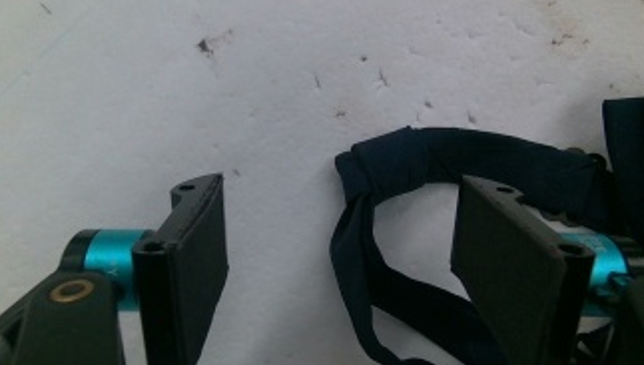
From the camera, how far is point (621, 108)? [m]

Approximately 0.113 metres.

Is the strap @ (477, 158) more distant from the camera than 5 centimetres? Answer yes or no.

yes

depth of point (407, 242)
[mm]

Depth: 133 millimetres.

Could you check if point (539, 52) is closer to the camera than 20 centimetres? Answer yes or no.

yes

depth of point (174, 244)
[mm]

Roughly 72 millimetres.

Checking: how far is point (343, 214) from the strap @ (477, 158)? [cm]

Somewhere around 4.1 centimetres.

